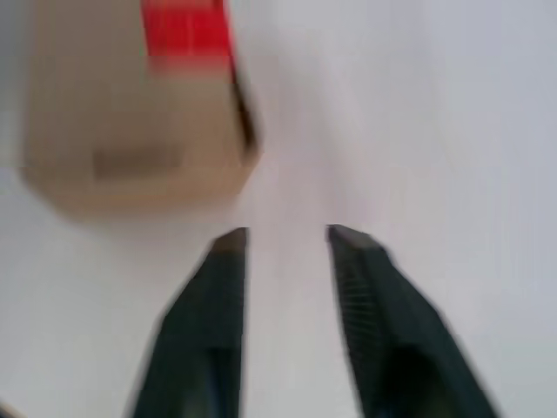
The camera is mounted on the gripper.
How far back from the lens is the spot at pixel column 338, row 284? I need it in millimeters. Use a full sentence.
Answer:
The camera sees the spot at pixel column 338, row 284 at a depth of 87 mm.
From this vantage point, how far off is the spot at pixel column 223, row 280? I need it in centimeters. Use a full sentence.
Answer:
Along the camera's viewing axis, the spot at pixel column 223, row 280 is 6.9 cm out.
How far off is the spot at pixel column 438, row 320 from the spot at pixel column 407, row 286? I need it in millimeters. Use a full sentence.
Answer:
Measured in 3D, the distance from the spot at pixel column 407, row 286 to the spot at pixel column 438, row 320 is 8 mm.
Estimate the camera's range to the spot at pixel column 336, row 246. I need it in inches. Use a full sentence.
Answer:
The camera sees the spot at pixel column 336, row 246 at a depth of 3.6 in.
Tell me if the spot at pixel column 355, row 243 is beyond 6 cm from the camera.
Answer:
yep
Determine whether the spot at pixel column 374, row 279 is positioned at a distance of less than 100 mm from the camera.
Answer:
yep
